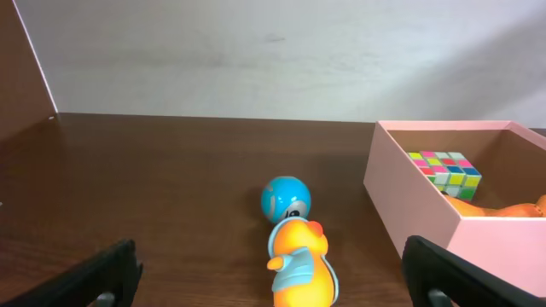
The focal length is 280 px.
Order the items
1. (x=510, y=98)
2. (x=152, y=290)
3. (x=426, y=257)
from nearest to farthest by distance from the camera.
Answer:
(x=426, y=257), (x=152, y=290), (x=510, y=98)

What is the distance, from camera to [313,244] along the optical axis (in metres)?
0.261

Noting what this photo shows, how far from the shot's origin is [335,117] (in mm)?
626

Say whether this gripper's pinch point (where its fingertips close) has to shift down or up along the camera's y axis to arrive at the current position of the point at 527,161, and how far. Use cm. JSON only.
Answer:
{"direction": "up", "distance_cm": 2.4}

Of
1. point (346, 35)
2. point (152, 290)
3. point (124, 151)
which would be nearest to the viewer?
point (152, 290)

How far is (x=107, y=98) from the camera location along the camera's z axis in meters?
0.642

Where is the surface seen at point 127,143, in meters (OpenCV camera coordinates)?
(-0.280, -0.020, 0.529)

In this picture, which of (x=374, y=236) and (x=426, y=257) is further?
(x=374, y=236)

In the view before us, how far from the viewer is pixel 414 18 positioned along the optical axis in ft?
1.693

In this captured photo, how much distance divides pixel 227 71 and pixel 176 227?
367 millimetres

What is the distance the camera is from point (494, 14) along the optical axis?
50.3 centimetres

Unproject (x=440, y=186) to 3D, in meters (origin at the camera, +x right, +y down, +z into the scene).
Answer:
(0.213, 0.041, 0.352)

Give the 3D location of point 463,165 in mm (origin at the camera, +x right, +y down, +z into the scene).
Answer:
(246, 15, 355)

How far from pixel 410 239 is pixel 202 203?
0.325 m

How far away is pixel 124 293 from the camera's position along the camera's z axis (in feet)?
0.281

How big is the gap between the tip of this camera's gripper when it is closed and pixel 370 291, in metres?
0.223

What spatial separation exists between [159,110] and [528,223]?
2.151 feet

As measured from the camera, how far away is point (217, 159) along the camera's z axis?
1.577 feet

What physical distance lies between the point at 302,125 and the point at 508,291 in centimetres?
55.4

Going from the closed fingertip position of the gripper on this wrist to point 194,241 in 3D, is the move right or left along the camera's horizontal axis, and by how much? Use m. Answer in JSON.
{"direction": "left", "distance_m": 0.091}

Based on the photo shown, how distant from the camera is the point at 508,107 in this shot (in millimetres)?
586

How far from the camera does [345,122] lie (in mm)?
625

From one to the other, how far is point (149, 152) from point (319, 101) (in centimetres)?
36.1

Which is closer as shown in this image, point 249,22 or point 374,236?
point 374,236

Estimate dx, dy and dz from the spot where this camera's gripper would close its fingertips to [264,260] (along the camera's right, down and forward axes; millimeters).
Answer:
(-10, 82, 205)

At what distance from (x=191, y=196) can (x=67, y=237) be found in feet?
0.491

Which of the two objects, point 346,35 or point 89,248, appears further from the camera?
point 346,35
